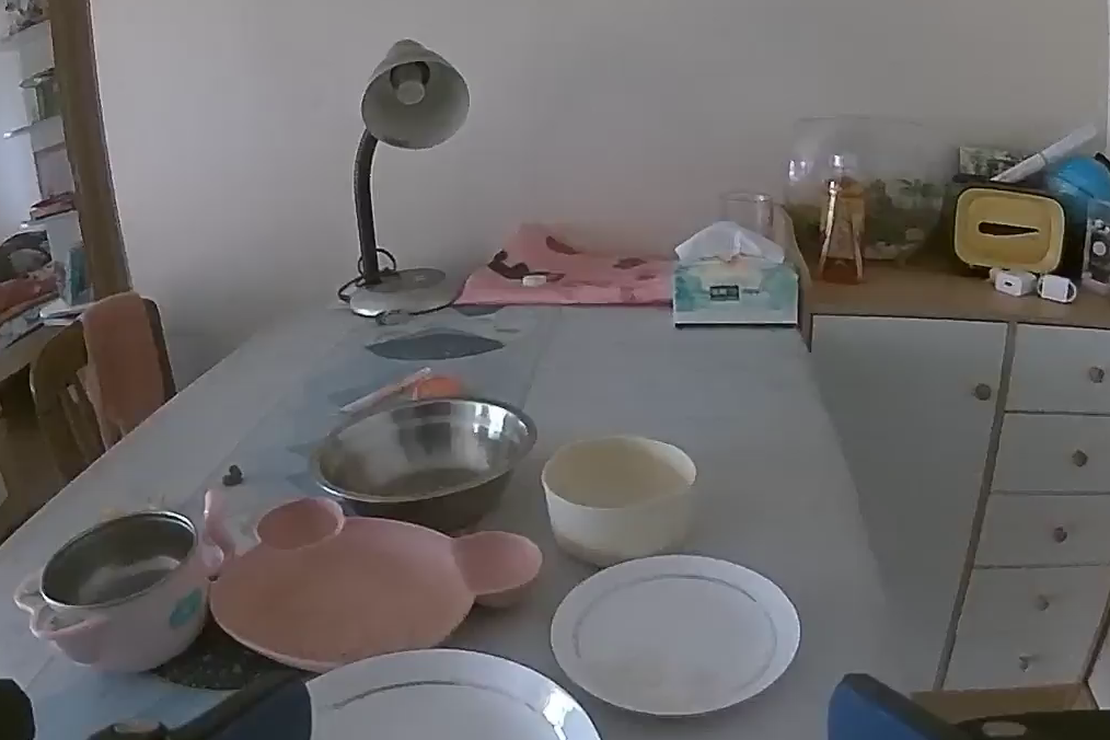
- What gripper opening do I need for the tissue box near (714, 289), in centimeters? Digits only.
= 8.7
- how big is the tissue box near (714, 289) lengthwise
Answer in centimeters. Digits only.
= 16.2
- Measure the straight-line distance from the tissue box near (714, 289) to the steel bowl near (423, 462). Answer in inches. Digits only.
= 19.2
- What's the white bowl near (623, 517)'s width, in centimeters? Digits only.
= 11.4
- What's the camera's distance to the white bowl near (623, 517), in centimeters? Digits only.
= 55.5
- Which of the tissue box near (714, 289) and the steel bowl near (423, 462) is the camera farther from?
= tissue box
